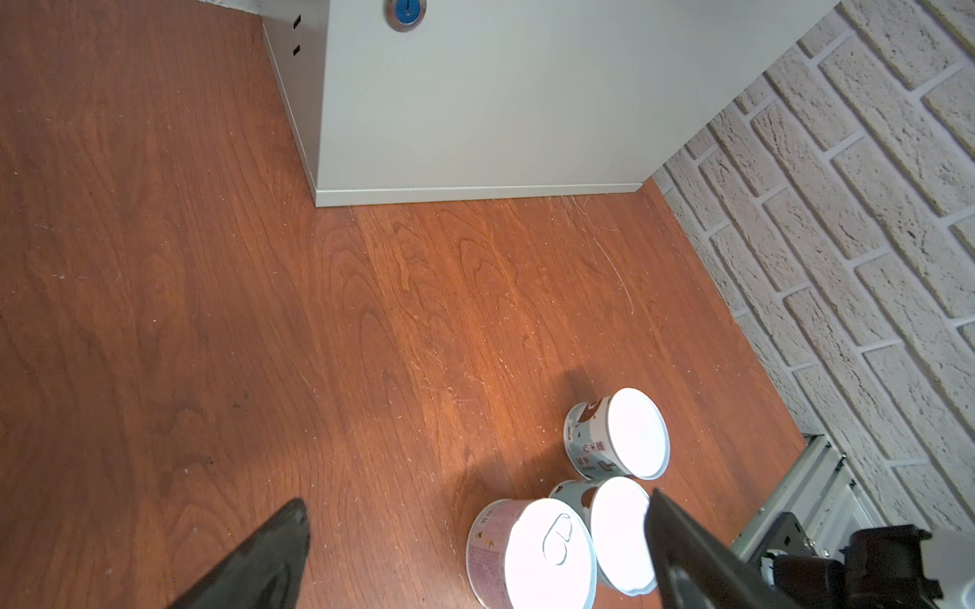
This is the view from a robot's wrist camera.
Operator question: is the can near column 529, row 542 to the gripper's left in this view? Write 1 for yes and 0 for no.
0
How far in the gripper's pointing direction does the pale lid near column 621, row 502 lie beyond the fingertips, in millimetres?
120 millimetres
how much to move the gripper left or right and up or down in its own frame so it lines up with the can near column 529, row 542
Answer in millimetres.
36 millimetres to the right and 144 millimetres down
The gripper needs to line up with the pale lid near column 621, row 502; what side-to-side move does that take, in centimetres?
11.6 centimetres to the right
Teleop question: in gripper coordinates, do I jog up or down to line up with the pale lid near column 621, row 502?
down
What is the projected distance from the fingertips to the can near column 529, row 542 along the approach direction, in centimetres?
8.2 centimetres
